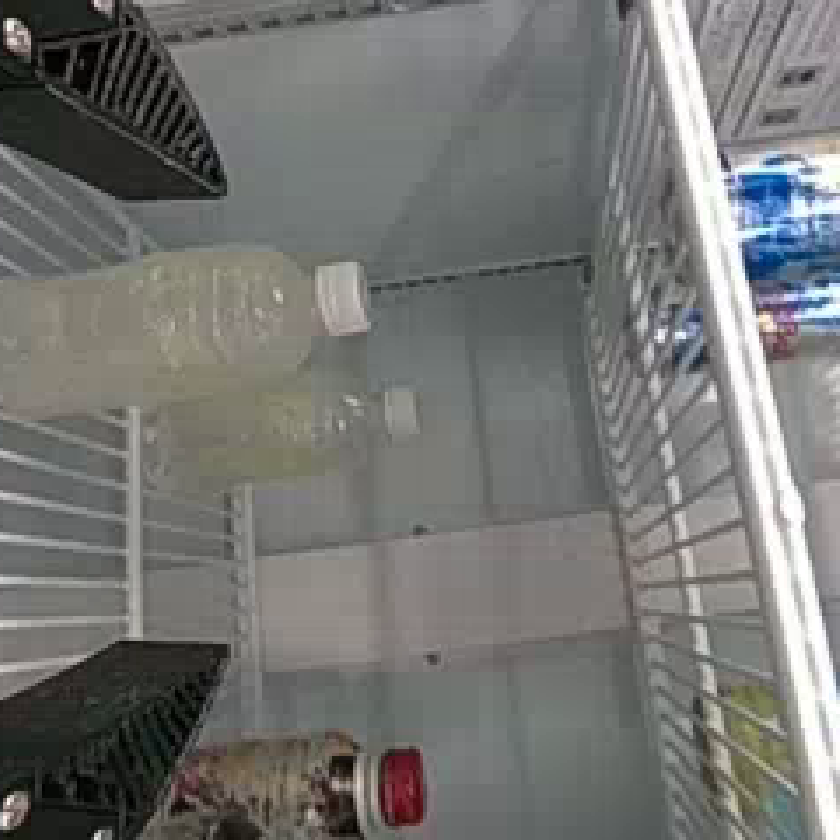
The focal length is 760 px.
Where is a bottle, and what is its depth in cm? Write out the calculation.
Position in the image: (169, 327)
Opposite edges: (160, 257), (183, 395)
Size in pixels = √((183 - 160)² + (395 - 257)²) = 140 px
Real size ≈ 5.6 cm
Depth = focal length × real size / size in pixels = 760 × 5.6 / 140 = 30.4 cm
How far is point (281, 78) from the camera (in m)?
0.350
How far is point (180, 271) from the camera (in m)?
0.299
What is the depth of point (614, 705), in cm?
53.7
